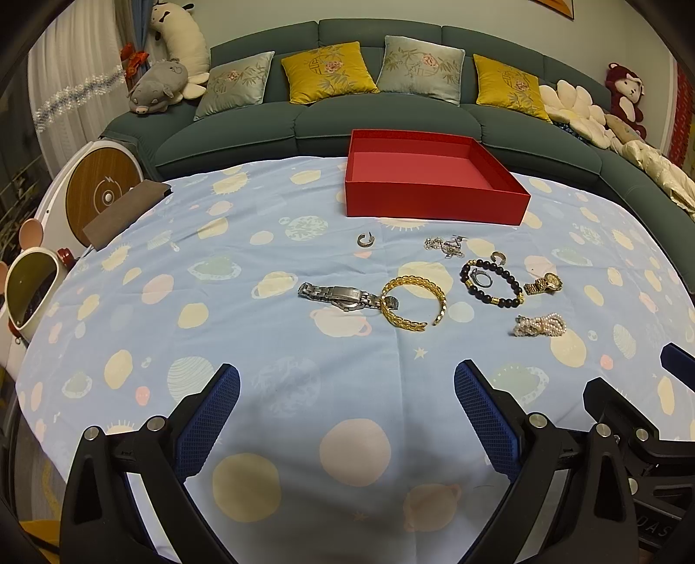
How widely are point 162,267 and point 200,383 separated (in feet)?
0.610

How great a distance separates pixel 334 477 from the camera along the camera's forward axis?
142 millimetres

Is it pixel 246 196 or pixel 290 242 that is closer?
pixel 290 242

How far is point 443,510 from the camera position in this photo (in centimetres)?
12.0

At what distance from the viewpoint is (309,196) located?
36.6cm

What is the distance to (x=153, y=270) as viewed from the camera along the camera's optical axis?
0.282 meters

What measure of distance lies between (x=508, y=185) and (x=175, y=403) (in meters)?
0.477

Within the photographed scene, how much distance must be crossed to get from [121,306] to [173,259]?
0.095 meters

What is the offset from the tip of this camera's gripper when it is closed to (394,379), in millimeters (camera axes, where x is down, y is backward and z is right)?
(29, -57, 33)

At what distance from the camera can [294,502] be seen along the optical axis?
0.426ft

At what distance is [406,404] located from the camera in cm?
17.4

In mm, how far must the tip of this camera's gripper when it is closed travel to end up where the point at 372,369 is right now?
69

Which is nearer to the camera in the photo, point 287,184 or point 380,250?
point 380,250

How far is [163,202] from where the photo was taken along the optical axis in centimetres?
41.3

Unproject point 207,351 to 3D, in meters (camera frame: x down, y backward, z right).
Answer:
(0.052, -0.207, -0.123)

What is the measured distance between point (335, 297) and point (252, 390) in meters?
0.107

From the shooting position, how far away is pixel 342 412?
17.2 centimetres

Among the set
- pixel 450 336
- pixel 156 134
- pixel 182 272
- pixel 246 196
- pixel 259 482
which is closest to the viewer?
pixel 259 482

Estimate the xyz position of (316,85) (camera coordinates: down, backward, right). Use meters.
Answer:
(-0.959, -0.978, -0.150)

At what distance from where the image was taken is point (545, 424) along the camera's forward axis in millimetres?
60

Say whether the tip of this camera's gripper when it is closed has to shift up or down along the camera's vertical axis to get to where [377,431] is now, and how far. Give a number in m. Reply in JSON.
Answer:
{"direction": "down", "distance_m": 0.058}

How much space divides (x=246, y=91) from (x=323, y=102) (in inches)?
17.56

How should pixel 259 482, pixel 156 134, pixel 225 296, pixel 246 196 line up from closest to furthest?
pixel 259 482
pixel 225 296
pixel 246 196
pixel 156 134

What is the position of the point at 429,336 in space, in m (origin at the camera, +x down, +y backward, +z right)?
(0.036, -0.210, 0.065)

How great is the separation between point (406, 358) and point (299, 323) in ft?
0.304

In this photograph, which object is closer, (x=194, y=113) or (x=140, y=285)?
(x=140, y=285)

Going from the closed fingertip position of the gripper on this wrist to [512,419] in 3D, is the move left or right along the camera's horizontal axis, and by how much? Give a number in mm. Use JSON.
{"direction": "right", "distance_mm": 52}
